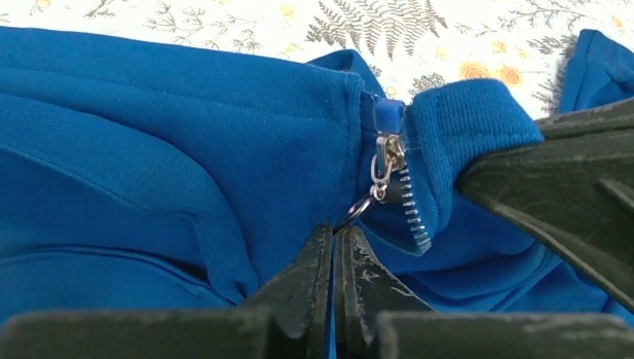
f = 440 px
Input: Under 4 centimetres from the camera, point (347, 312)? Write 1 for yes and 0 for no.
Output: 0
Input: Under 11 centimetres from the camera, point (251, 224)? Write 1 for yes and 0 for no.
Output: 0
Input: Under 8 centimetres from the camera, point (86, 82)? Write 1 for yes and 0 for no.
Output: 0
Input: Under 28 centimetres from the camera, point (602, 75)? Write 1 for yes and 0 for no.
Output: 0
Input: Under 20 centimetres from the camera, point (209, 42)? Write 1 for yes and 0 for no.
Output: 0
Input: Under 40 centimetres from the camera, point (64, 166)? Write 1 for yes and 0 for no.
Output: 1
